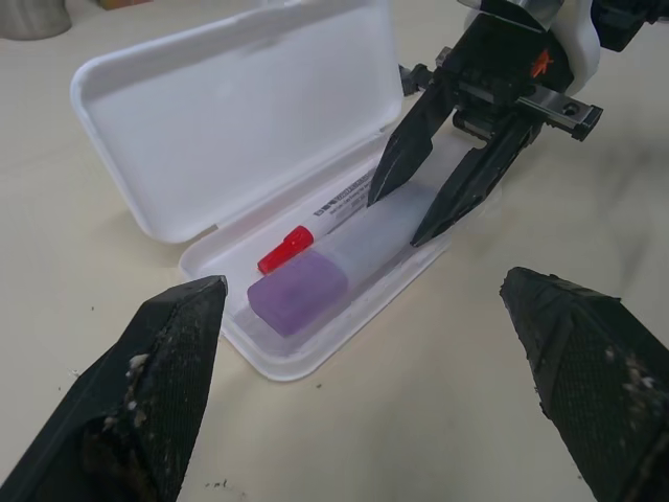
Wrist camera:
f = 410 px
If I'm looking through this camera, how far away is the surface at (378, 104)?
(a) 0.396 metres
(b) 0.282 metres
b
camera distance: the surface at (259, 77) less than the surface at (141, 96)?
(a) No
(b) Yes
a
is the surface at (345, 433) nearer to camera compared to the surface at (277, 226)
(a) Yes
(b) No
a
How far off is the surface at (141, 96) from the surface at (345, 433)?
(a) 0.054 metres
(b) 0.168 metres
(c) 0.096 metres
b
